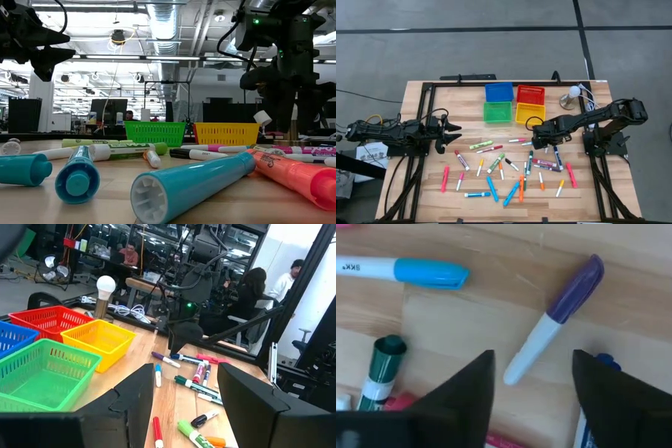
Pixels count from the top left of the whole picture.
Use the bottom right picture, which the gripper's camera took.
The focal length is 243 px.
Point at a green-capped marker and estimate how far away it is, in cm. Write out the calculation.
Position in the image: (381, 370)
Opposite edges: (369, 370), (394, 377)
Apparent size = √((394 − 369)² + (377 − 370)²) = 26 px
Actual size ≈ 1.5 cm
Distance = focal length × actual size ÷ apparent size = 243 × 1.5 ÷ 26 = 14.0 cm
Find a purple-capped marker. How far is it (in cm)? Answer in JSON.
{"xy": [558, 318], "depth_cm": 12.8}
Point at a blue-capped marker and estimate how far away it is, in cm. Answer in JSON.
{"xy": [393, 269], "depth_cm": 12.6}
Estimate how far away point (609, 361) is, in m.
0.138
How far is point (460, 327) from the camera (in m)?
0.145
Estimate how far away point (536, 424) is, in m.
0.163
